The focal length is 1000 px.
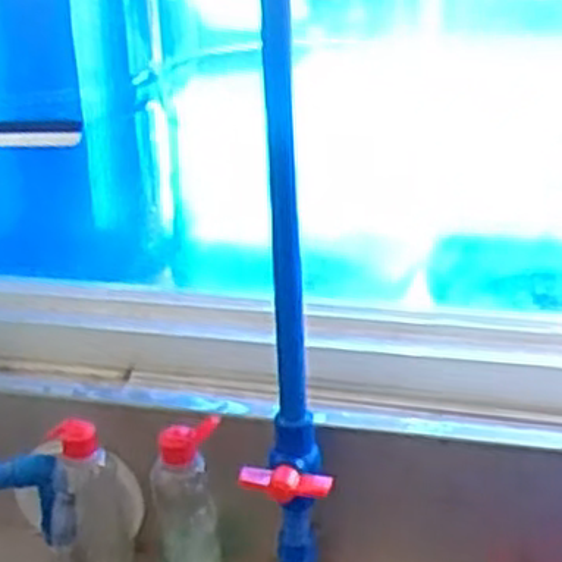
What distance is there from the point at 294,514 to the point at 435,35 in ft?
1.505

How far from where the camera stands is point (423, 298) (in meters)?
1.005

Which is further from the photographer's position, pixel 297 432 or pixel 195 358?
pixel 195 358

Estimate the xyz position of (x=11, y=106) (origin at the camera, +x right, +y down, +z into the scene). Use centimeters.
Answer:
(-30.2, -19.5, 110.4)

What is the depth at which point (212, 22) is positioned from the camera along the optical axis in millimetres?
1043

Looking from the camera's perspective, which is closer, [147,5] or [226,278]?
[147,5]

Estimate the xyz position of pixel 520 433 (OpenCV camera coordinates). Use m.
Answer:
(0.176, 0.112, 0.743)

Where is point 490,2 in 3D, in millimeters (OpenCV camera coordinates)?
(187, -249, 900)

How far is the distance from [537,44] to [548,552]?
445 millimetres

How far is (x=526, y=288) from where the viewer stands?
38.89 inches

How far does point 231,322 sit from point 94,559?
0.247 meters

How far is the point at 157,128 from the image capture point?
1.033 metres

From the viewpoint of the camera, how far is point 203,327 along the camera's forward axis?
36.31 inches

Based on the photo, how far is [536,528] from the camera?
2.626 feet

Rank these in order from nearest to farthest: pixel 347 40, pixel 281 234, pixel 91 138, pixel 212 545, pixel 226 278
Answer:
pixel 281 234 < pixel 212 545 < pixel 347 40 < pixel 226 278 < pixel 91 138

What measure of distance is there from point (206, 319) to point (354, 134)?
0.785 feet

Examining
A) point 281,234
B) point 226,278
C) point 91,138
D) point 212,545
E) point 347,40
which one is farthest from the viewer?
point 91,138

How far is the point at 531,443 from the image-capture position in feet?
2.421

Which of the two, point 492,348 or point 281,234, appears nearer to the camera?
point 281,234

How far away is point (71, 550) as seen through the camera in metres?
0.817

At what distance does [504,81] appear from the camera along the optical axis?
0.944m

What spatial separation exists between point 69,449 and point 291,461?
17.5 centimetres
